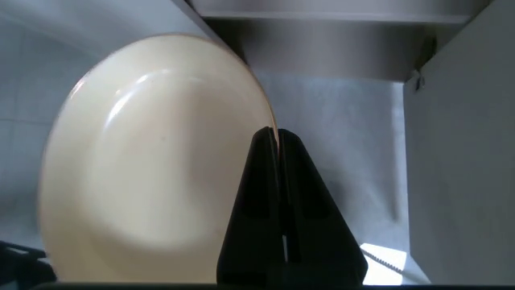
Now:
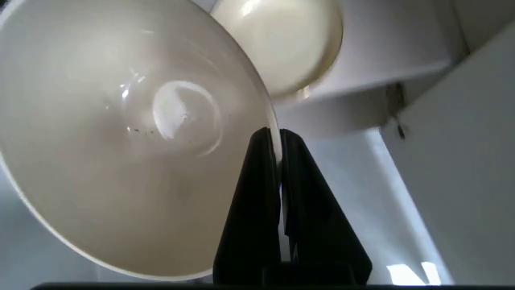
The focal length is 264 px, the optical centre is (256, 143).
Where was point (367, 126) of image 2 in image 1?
[393, 77]
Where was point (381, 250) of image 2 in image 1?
[365, 187]
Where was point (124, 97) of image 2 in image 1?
out of view
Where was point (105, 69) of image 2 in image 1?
out of view
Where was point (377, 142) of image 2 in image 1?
[399, 102]
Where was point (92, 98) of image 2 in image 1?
out of view
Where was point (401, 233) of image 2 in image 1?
[386, 179]
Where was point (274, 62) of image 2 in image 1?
out of view
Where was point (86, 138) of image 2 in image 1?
out of view
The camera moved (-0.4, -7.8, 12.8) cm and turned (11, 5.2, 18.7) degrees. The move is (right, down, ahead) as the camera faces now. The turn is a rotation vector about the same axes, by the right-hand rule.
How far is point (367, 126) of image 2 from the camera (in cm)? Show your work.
Match in image 1: (393, 77)
Lens distortion: small
Without the rotation = (393, 77) rotated by (-11, -5.2, -18.7) degrees = (341, 96)
Parallax in y = 96 - 126 = -30 px
Pixels from centre = 96 - 143 = -47 px
Depth = (focal length * move down - pixels from centre * move ahead) / parallax = (264 * (-7.8) - (-47) * 12.8) / (-30) = (-2059.2 - (-601.6)) / (-30) = -1457.6 / (-30) = 48.6 cm
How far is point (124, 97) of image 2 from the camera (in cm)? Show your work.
Match in image 1: out of view, so can't triangulate
Depth ~ 18.4 cm
